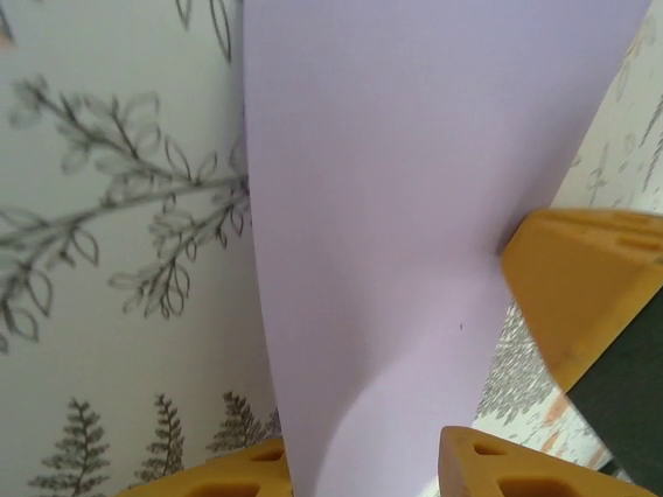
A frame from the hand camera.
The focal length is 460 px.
how much do we shift the wrist sideways to center the fingers on the paper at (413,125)
6 mm right.
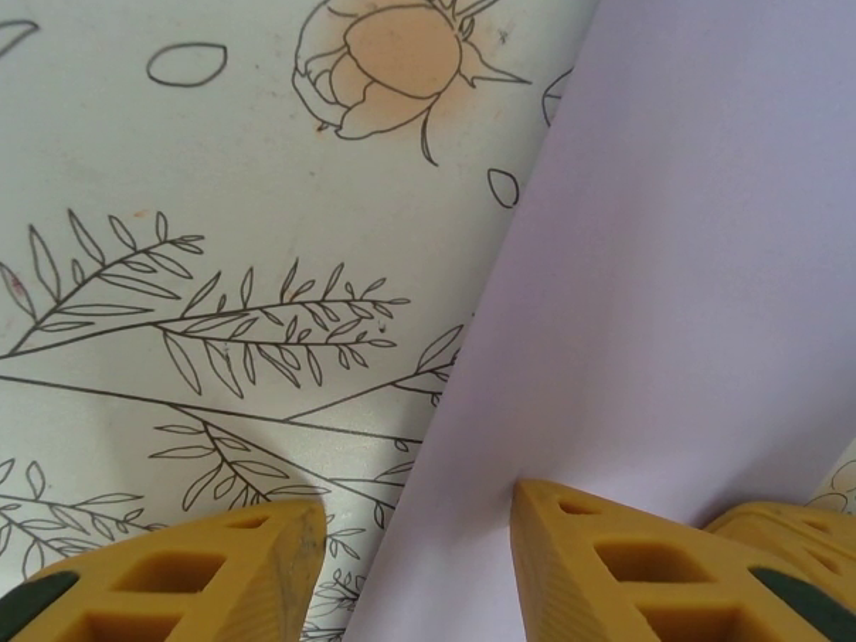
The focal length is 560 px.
how much do we shift the wrist sideways to center the fingers on the paper at (659,355)
41 mm right.
